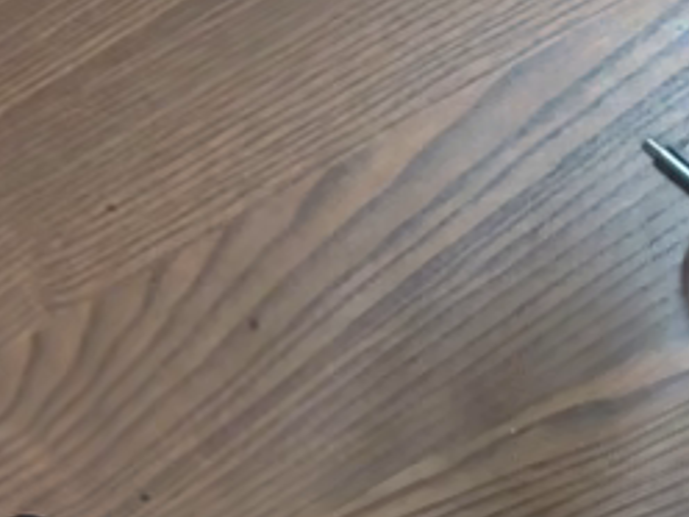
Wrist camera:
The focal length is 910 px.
point <187, 215> camera depth (millimeters) = 385
point <48, 79> depth value (millimeters) = 407
farther one between point <398, 443> and point <6, 476> = point <6, 476>
distance from point <120, 143> to point <159, 248> (millimeters) = 47
point-to-point distance point <48, 79>–point <398, 443> (millimeters) = 212
